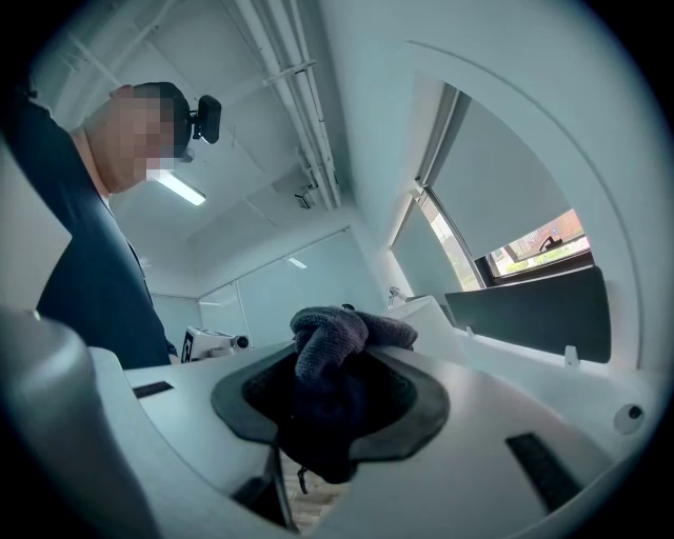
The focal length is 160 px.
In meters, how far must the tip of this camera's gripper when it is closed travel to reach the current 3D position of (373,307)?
2.605

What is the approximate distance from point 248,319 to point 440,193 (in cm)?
343.9

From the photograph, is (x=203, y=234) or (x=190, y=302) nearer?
(x=190, y=302)

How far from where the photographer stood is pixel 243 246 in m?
3.093

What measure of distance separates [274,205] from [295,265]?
1428 millimetres

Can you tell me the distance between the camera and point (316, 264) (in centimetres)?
283.5

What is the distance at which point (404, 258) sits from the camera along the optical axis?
6.597 feet

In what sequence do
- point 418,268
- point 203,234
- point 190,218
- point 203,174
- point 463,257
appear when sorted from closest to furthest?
point 463,257 < point 418,268 < point 203,174 < point 190,218 < point 203,234

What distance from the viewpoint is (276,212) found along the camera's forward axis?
3129 millimetres

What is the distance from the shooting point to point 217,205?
292.6 centimetres

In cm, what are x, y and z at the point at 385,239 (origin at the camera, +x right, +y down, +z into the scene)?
(70.9, -36.8, 215.9)

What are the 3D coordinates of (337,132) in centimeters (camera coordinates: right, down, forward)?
(2.9, -195.5, 192.1)

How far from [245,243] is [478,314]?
366.5cm

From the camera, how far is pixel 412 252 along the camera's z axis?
5.468ft

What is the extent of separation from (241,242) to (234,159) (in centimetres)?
166.6

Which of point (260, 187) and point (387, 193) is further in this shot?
point (260, 187)

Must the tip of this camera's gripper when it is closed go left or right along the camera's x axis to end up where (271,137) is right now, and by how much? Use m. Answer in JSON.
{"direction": "left", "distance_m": 1.035}

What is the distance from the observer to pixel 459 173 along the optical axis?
628 mm

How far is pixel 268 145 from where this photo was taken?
85.90 inches

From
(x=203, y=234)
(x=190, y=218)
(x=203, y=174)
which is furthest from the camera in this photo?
(x=203, y=234)

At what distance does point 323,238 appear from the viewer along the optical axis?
2906 millimetres

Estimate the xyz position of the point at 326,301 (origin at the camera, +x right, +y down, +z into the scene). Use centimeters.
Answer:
(-14.6, 61.6, 266.8)

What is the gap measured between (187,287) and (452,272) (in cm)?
481.4

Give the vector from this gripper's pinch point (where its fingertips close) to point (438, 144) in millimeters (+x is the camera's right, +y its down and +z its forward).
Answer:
(556, -698, 529)

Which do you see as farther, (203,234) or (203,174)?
(203,234)

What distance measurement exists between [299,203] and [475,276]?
3076 millimetres

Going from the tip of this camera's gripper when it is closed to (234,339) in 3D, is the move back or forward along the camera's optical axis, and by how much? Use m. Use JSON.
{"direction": "forward", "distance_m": 0.364}
